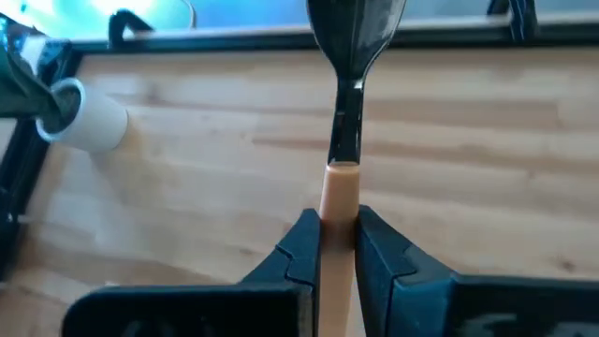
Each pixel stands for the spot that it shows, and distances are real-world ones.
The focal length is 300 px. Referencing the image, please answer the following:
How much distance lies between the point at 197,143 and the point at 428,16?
35.6 centimetres

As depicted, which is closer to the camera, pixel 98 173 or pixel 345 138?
pixel 345 138

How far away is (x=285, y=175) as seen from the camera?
1.274 ft

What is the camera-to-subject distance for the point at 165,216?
0.43 meters

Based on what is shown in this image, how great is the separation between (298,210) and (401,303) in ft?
1.03

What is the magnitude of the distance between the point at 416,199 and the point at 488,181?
75 millimetres

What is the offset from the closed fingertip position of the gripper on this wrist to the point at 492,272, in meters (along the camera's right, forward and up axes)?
(0.174, 0.188, -0.084)

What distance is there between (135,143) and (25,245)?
254 mm

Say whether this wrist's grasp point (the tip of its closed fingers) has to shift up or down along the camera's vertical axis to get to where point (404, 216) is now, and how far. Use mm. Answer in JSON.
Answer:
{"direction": "down", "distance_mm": 34}

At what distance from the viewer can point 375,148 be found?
36.3 centimetres

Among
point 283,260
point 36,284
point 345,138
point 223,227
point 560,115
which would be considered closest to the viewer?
point 283,260

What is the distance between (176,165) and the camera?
444mm

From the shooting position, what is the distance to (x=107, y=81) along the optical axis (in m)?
0.54

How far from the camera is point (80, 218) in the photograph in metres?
0.47

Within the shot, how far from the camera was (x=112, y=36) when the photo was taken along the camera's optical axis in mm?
510

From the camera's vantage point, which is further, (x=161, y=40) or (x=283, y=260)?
(x=161, y=40)

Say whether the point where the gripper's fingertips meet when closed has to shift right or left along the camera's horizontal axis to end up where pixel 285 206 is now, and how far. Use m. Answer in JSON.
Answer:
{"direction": "left", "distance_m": 0.035}

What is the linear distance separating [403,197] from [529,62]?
0.20 m

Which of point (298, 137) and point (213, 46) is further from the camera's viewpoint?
point (213, 46)

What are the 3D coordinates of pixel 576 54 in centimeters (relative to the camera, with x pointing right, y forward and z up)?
(28.9, 32.2, 12.2)

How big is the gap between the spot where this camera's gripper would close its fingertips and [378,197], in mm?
250

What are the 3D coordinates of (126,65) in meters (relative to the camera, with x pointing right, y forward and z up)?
(-0.314, 0.530, 0.181)

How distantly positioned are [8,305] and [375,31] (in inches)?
26.32

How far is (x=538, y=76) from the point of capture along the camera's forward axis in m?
0.33

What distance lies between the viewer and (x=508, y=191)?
310 millimetres

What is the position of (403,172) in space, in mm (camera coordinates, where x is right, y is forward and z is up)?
(112, 346, -4)

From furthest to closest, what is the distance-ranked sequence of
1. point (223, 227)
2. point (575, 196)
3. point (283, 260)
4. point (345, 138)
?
point (223, 227), point (575, 196), point (345, 138), point (283, 260)
